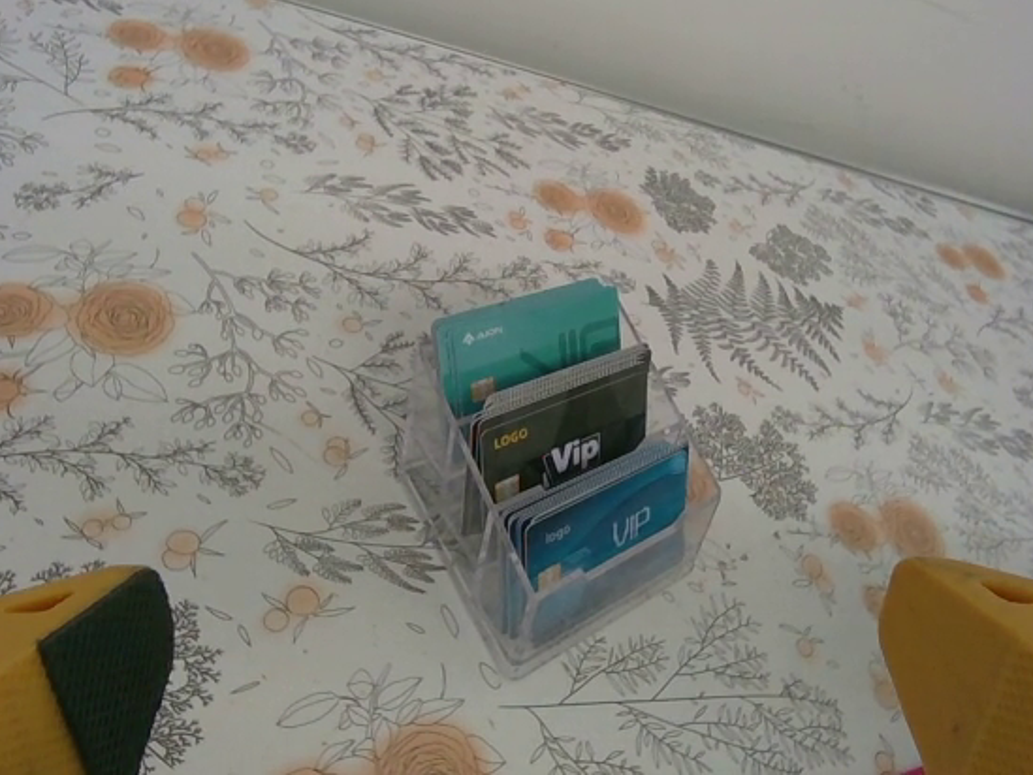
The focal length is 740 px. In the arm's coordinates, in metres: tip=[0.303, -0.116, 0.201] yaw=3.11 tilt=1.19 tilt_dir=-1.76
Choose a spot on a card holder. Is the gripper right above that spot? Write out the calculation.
Card holder: pixel (525, 623)
Where the gripper would land: below the picture
Error right in the picture ~ 0.062 m
Error up in the picture ~ 0.058 m
Picture right, in the arm's axes = (cos(yaw), sin(yaw)) = (cos(3.11), sin(3.11)) = (-1.000, 0.032)
Picture up, in the arm's axes = (-sin(yaw), cos(yaw)) = (-0.032, -1.000)
Move = error right * picture right + error up * picture up = 0.062 * (-1.000, 0.032) + 0.058 * (-0.032, -1.000) = (-0.064, -0.056) m
New position = tip + move = (0.303, -0.116) + (-0.064, -0.056) = (0.239, -0.172) m
Length of the move = sqrt((-0.064)**2 + (-0.056)**2) = 0.085 m
Lined up (within 0.02 m)? 0.085 >= 0.02, so no
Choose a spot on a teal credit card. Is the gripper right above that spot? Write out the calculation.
Teal credit card: pixel (497, 347)
Where the gripper would land: below the picture
Error right in the picture ~ 0.038 m
Error up in the picture ~ 0.150 m
Picture right, in the arm's axes = (cos(yaw), sin(yaw)) = (cos(3.11), sin(3.11)) = (-1.000, 0.032)
Picture up, in the arm's axes = (-sin(yaw), cos(yaw)) = (-0.032, -1.000)
Move = error right * picture right + error up * picture up = 0.038 * (-1.000, 0.032) + 0.150 * (-0.032, -1.000) = (-0.043, -0.149) m
New position = tip + move = (0.303, -0.116) + (-0.043, -0.149) = (0.260, -0.265) m
Length of the move = sqrt((-0.043)**2 + (-0.149)**2) = 0.155 m
Lined up (within 0.02 m)? 0.155 >= 0.02, so no
